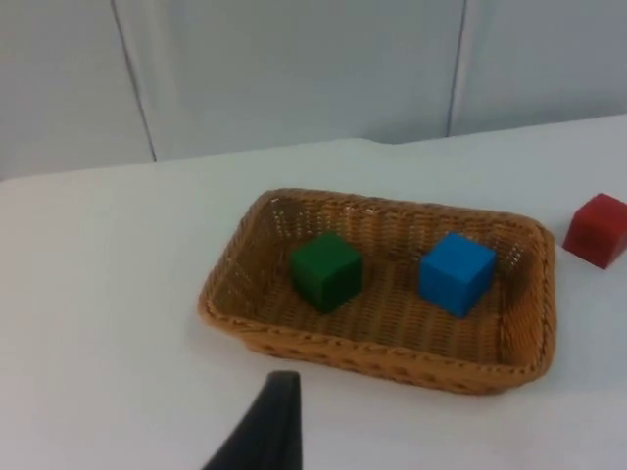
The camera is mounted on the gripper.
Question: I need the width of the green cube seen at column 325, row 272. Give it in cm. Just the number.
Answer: 7

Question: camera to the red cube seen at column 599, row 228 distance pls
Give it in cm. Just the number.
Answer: 59

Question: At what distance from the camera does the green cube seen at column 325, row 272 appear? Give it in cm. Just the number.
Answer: 54

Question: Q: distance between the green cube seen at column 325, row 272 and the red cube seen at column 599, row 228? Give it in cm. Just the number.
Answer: 27

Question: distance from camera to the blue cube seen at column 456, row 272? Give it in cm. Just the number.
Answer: 53

